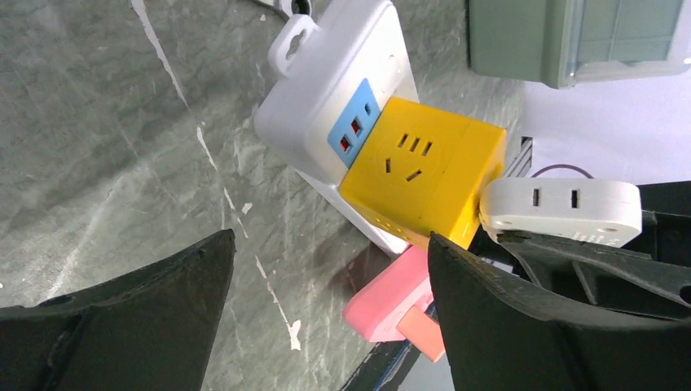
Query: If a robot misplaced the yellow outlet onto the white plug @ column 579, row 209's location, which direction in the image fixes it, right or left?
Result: left
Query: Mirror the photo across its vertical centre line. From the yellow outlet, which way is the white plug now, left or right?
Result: left
